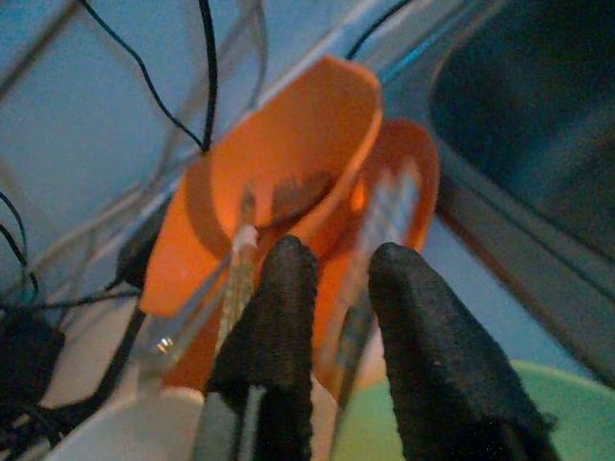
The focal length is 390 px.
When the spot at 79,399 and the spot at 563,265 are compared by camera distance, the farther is the spot at 79,399.
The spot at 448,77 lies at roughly twelve inches from the camera.
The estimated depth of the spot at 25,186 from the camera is fifteen inches.
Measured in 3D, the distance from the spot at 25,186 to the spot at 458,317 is seventeen inches.
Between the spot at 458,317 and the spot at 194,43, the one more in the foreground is the spot at 458,317.
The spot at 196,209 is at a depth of twelve inches.
